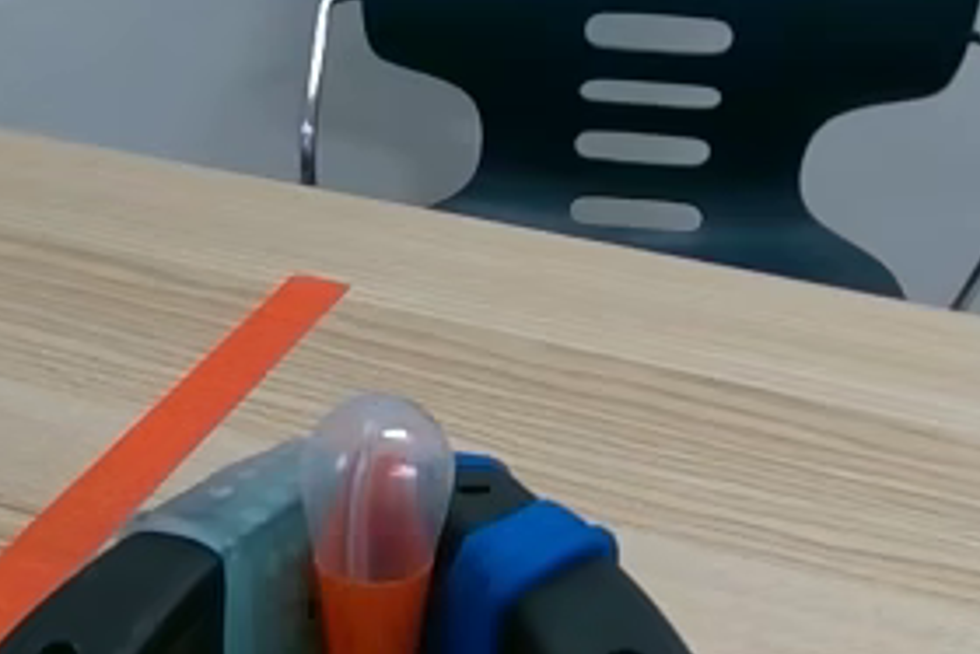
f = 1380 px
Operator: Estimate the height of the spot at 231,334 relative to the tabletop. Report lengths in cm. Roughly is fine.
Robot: 0 centimeters
